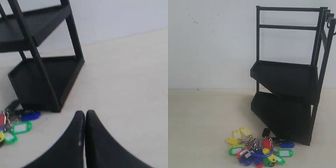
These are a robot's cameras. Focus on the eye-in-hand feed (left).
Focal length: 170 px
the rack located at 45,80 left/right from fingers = Left 8.4 cm
